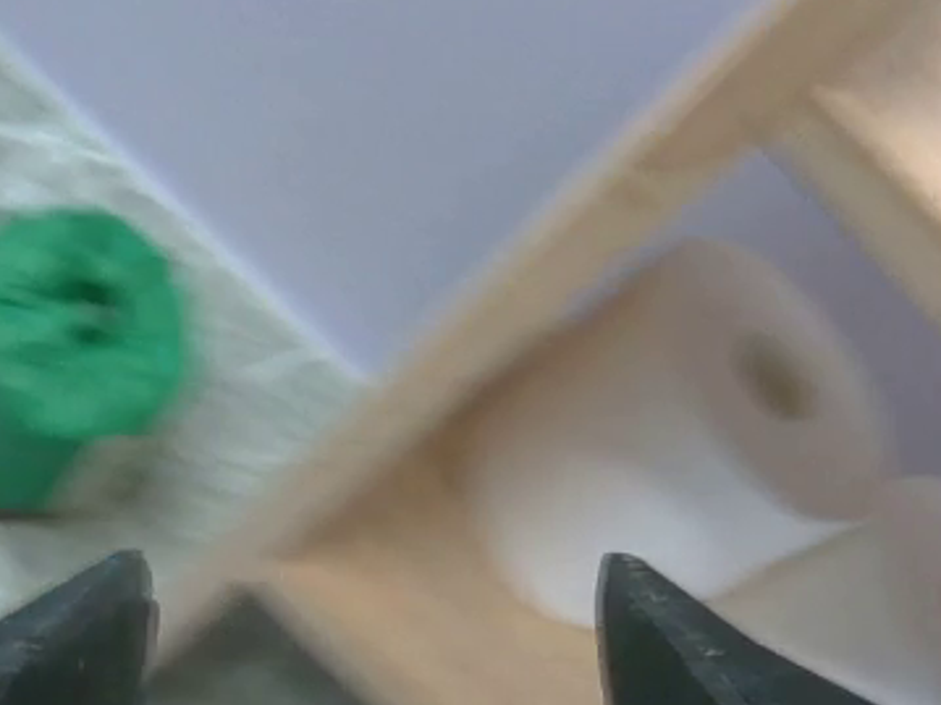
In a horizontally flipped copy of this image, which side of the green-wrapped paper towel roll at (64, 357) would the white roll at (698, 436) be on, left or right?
Left.
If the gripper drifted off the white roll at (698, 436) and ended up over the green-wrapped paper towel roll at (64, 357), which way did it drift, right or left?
Left.
